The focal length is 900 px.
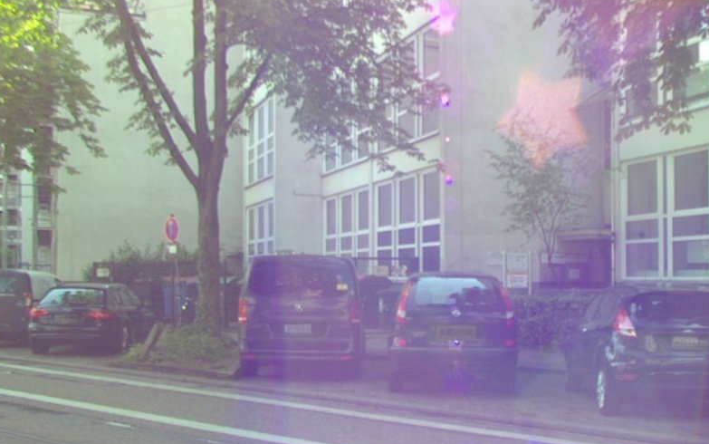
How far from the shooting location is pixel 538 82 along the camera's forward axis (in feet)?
77.0

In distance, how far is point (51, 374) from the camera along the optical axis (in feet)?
50.3

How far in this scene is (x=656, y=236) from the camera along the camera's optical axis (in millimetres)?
22063

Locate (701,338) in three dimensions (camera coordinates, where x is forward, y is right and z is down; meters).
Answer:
(9.16, 3.65, 1.18)

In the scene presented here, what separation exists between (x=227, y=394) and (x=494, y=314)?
3790 mm

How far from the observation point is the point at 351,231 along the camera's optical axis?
97.2 ft

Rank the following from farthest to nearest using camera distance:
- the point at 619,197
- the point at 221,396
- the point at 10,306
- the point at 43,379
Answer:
the point at 619,197 → the point at 10,306 → the point at 43,379 → the point at 221,396

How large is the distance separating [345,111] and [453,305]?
28.8 feet

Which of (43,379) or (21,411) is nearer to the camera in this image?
(21,411)

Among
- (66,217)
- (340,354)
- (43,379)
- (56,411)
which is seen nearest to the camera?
(56,411)

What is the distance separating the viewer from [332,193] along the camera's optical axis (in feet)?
103

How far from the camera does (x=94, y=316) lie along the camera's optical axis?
58.4ft

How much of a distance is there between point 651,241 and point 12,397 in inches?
567

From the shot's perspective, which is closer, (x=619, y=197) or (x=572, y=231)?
(x=619, y=197)

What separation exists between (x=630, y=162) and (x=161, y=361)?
12306mm

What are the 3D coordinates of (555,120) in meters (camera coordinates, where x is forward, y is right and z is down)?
(23.60, 5.35, -2.60)

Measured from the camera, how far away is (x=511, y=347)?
11.2 metres

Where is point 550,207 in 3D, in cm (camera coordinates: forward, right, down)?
(2341, 517, -39)

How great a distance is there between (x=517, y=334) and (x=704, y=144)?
394 inches

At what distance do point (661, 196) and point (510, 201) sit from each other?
12.5 ft

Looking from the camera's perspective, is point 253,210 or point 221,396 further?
point 253,210

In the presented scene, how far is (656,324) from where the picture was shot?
9083 mm

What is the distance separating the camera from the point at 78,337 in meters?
17.9
